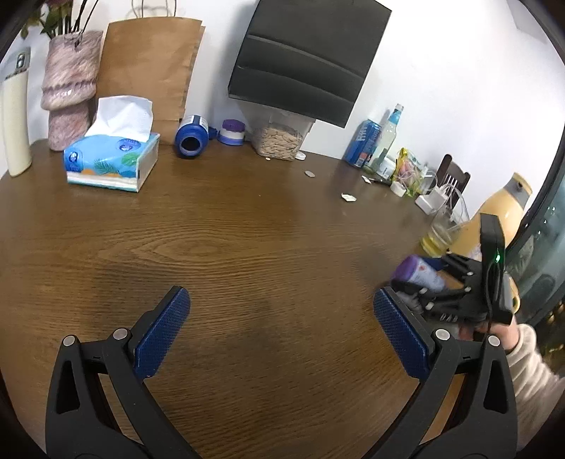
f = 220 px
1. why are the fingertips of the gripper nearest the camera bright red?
they aren't red, the fingertips nearest the camera are blue.
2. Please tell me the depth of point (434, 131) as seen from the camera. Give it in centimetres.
68.8
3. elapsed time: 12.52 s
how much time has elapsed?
12.52 seconds have elapsed.
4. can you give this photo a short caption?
a gripper with blue fingertips reaches over a brown wooden table with household items along its far edge.
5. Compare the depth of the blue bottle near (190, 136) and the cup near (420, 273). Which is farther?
blue bottle
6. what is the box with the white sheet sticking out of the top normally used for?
it holds tissues so you can pull them out one at a time.
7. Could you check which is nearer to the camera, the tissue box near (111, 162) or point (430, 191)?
tissue box near (111, 162)
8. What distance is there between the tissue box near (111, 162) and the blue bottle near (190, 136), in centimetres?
15.1
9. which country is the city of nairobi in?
kenya
